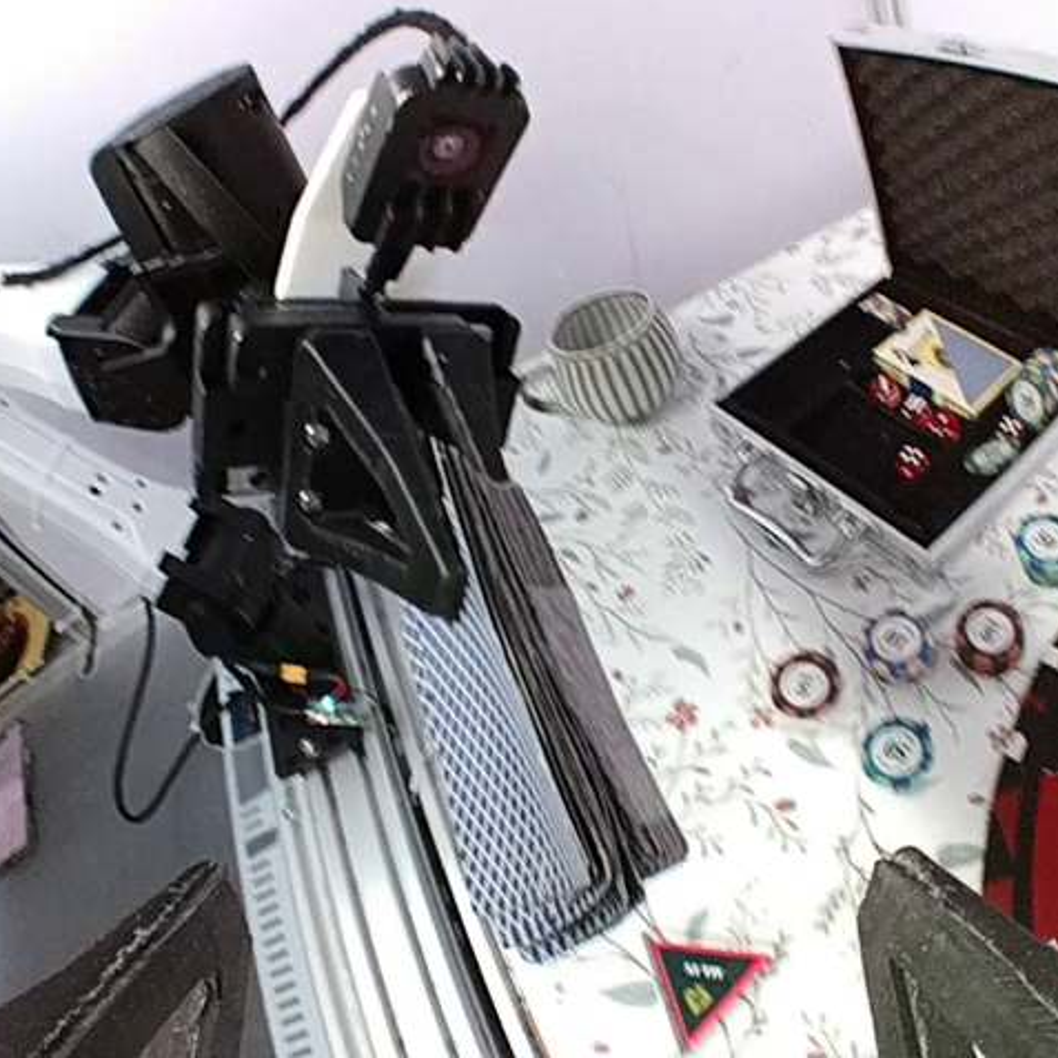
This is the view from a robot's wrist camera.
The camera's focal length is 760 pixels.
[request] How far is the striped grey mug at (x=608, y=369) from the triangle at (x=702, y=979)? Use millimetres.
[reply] 402 millimetres
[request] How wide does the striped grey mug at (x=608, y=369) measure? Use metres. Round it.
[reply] 0.10 metres
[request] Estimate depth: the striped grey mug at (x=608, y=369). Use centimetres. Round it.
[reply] 54 centimetres
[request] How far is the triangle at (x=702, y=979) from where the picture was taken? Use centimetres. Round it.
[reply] 32 centimetres
